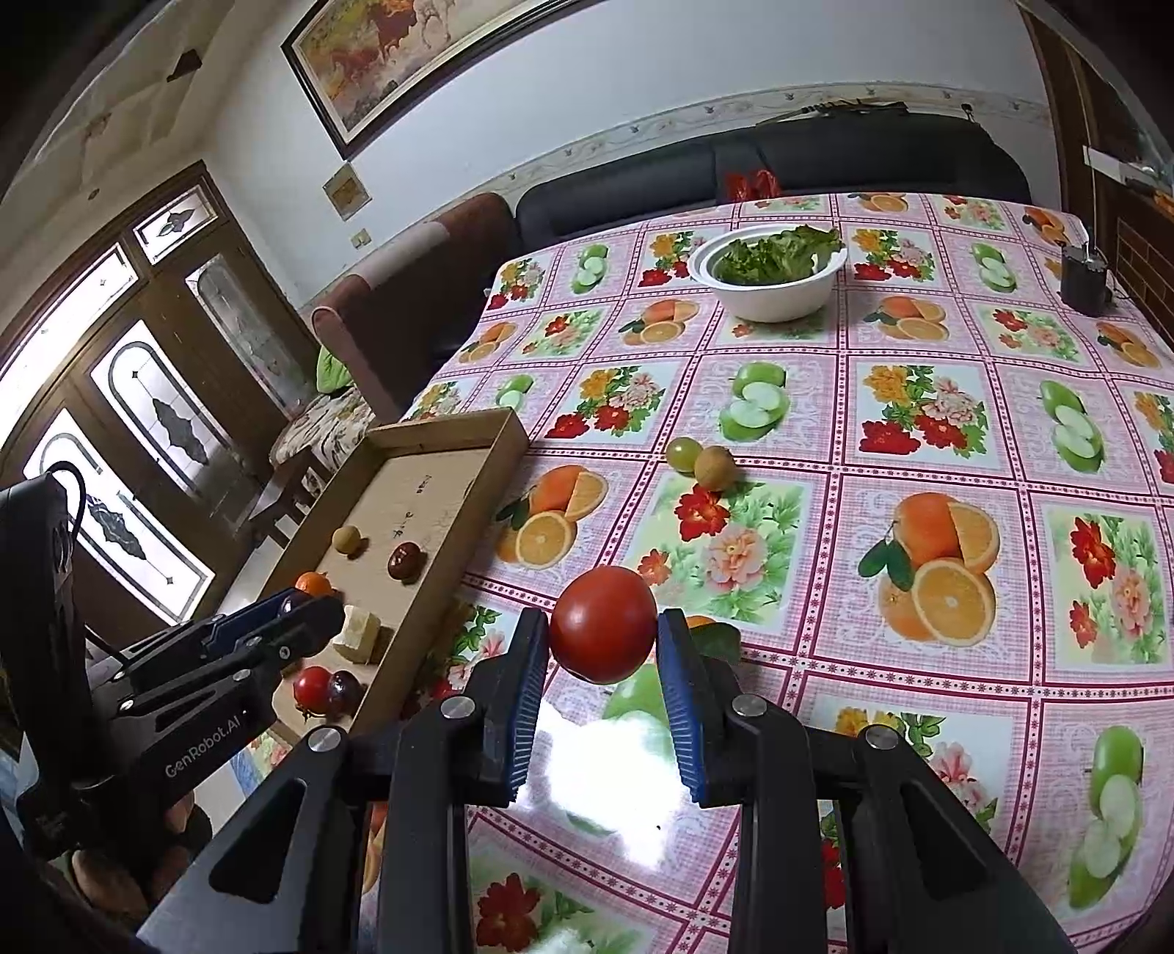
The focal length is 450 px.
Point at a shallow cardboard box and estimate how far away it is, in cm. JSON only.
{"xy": [422, 481], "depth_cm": 39.5}
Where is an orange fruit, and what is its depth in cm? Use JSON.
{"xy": [952, 597], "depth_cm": 16.5}
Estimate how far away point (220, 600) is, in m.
2.221
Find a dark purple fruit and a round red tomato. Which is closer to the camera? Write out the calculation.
Dark purple fruit: pixel (344, 693), depth ≈ 23.5 cm
Round red tomato: pixel (605, 617), depth ≈ 11.9 cm
Comparison: 11.9 < 23.5
Closer to the camera: round red tomato
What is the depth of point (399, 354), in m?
1.357
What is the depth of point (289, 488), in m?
1.534
